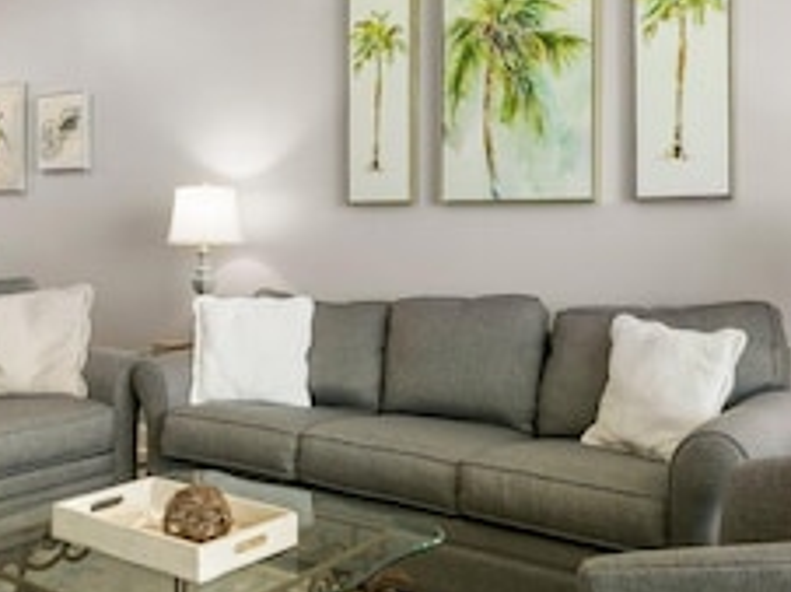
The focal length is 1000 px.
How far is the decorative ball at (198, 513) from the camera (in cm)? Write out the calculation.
Endpoints: (163, 513), (233, 513)
True span ≈ 15.4 cm
Apparent span = 233 − 163 = 70 px
Distance = focal length × true span / apparent span = 1000 × 15.4 / 70 = 220.0 cm
